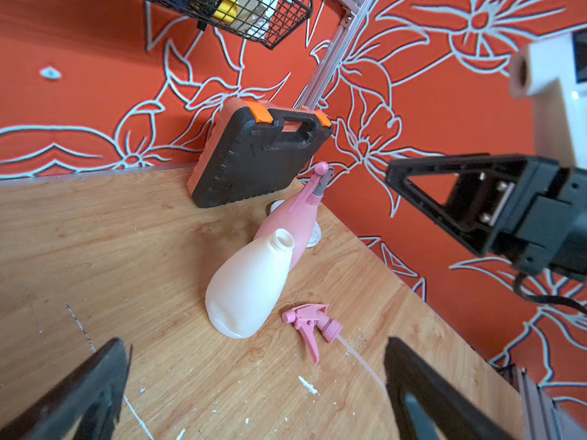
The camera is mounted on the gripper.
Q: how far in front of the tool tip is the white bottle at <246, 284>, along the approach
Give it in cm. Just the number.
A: 14.6
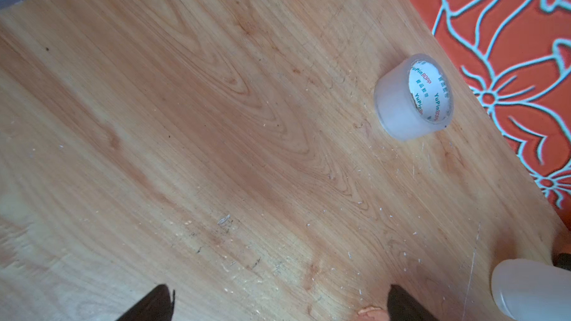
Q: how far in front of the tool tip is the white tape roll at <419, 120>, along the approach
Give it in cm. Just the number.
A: 19.0
